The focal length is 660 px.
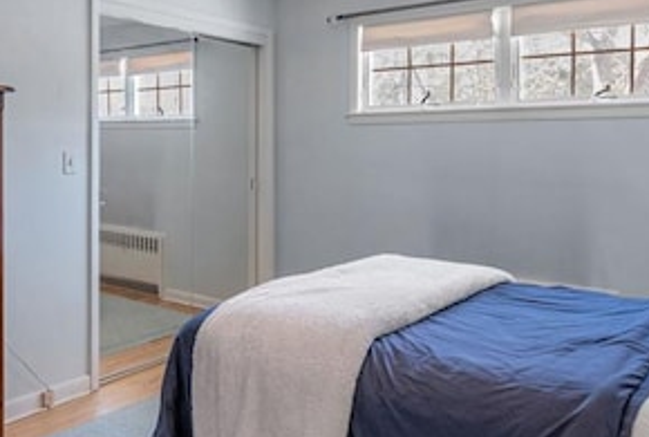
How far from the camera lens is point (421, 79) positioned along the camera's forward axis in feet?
13.9

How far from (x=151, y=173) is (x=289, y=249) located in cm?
112

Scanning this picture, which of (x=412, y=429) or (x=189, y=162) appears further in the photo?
(x=189, y=162)

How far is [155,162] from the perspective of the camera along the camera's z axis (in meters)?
4.33

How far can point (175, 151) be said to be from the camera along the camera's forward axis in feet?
14.5

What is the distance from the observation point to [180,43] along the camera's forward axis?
4.19 metres

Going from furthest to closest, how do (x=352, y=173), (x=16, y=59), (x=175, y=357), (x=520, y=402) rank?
(x=352, y=173), (x=16, y=59), (x=175, y=357), (x=520, y=402)

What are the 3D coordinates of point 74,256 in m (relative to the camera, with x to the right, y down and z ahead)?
(-1.30, 0.20, 3.29)

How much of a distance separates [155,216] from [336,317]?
2539 millimetres

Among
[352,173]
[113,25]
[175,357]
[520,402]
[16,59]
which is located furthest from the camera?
[352,173]

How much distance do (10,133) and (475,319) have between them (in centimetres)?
217

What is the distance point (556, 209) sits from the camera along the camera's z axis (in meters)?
3.82

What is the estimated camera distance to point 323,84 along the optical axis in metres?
4.47

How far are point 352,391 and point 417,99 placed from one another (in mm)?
2686

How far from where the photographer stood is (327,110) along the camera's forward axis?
4.47m

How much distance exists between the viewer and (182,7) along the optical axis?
12.6 feet

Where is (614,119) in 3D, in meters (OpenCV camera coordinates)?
(1.42, -0.52, 3.65)

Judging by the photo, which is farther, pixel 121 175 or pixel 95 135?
pixel 121 175

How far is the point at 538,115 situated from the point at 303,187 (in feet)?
5.07

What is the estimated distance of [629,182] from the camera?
364cm

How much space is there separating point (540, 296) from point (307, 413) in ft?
3.92

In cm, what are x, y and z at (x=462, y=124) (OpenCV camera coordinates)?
(77, -56, 403)
